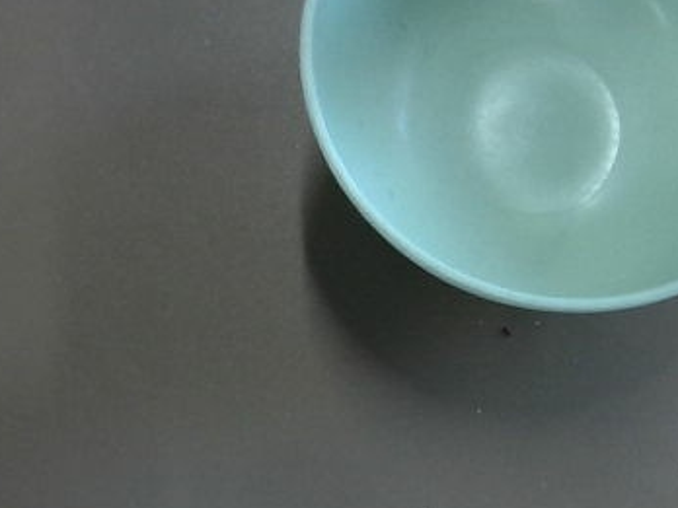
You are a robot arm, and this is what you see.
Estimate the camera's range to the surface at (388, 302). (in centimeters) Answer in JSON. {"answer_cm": 27.0}
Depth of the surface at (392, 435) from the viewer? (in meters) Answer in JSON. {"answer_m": 0.261}
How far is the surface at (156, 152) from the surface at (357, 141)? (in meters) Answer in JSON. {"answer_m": 0.075}
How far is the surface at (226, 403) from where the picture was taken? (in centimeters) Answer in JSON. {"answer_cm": 26.5}
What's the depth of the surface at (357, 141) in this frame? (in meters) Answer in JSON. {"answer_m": 0.241}
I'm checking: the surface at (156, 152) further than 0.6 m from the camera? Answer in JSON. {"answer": false}
